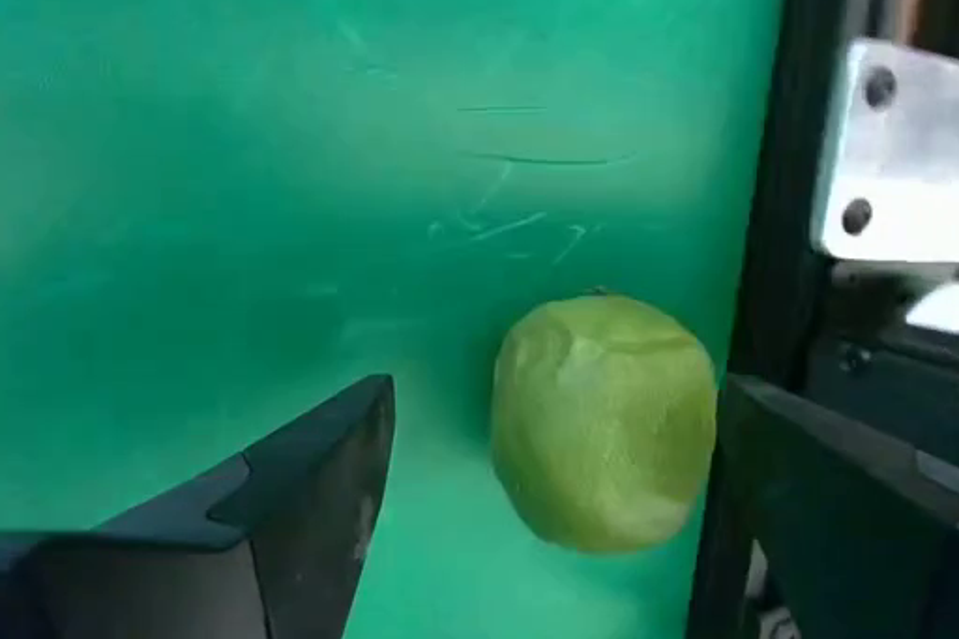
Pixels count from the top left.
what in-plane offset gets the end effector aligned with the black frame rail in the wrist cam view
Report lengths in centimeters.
6.8 cm to the right, 1.1 cm up

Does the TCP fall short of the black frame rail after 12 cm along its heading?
no

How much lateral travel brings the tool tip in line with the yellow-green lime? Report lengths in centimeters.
0.6 cm to the right

